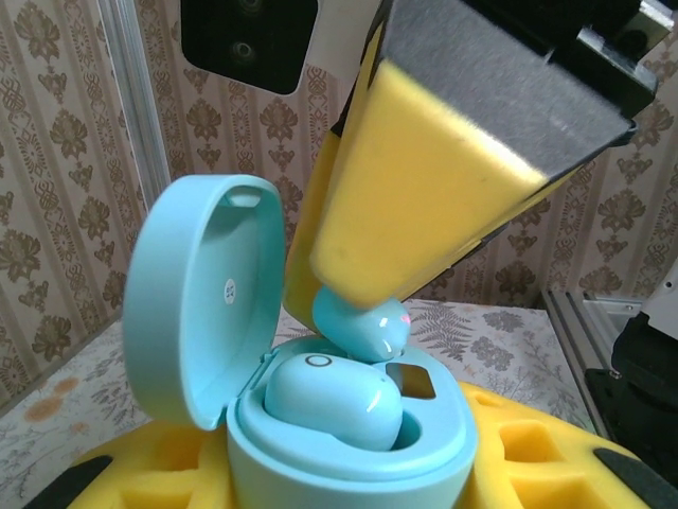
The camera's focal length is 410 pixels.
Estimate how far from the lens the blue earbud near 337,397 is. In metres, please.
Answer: Roughly 0.056 metres from the viewpoint.
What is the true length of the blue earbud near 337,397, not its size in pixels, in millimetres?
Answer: That's around 20 millimetres.
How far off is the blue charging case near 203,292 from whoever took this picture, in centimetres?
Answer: 6.9 centimetres or so.
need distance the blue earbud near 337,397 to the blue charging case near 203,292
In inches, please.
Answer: The distance is about 1.2 inches.
